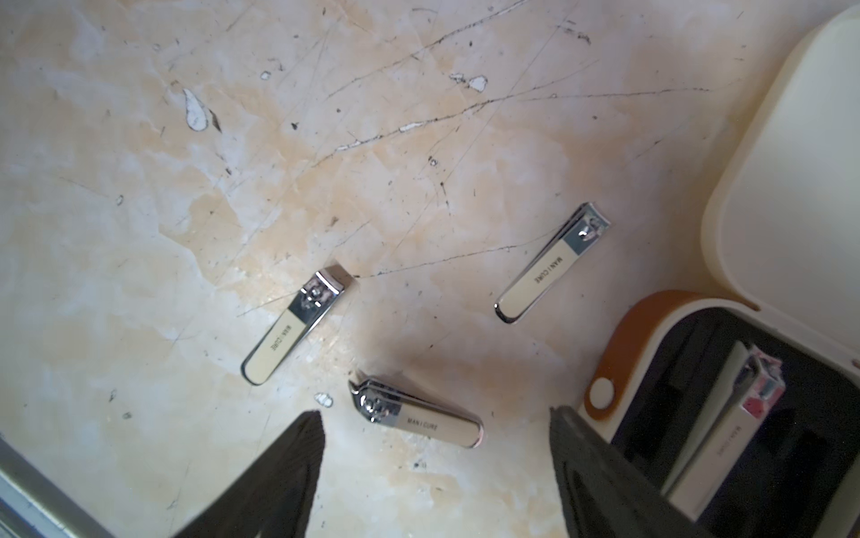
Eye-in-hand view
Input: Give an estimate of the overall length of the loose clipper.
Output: 6.2 cm
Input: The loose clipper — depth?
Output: 13.1 cm
